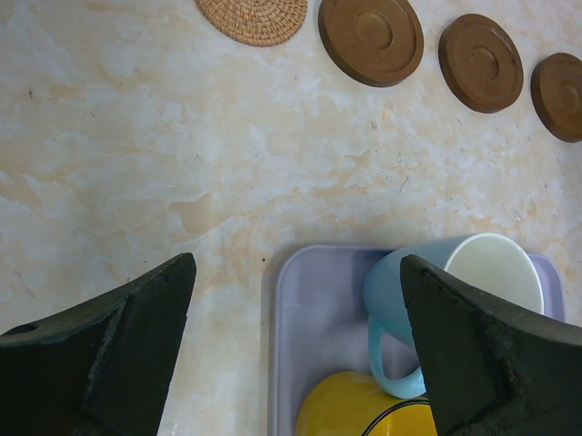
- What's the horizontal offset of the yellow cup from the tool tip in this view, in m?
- right: 0.032 m
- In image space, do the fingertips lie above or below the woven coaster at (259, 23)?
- below
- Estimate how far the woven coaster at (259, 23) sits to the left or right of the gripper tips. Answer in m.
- left: 0.033 m
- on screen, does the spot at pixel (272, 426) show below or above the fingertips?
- below
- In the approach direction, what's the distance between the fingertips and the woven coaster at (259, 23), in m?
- approx. 0.233 m
